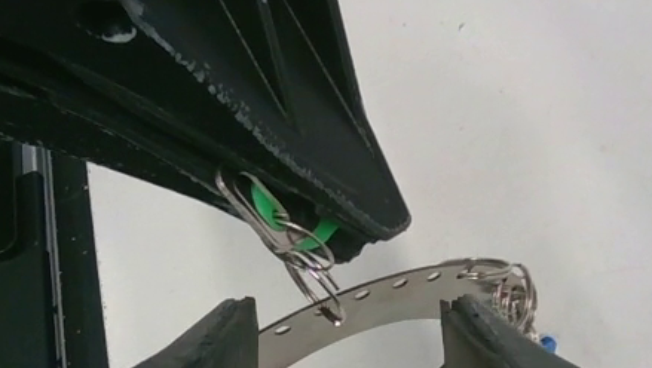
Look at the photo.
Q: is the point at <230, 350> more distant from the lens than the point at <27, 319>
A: Nope.
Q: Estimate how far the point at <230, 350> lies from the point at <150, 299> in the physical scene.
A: Roughly 27.5 centimetres.
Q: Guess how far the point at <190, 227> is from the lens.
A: Roughly 39.6 centimetres.
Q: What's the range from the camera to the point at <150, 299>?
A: Roughly 37.4 centimetres.
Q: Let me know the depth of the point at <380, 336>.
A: Roughly 32.8 centimetres.
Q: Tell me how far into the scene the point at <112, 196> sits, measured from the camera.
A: Roughly 42.6 centimetres.
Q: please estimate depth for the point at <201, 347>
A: Roughly 10.7 centimetres.
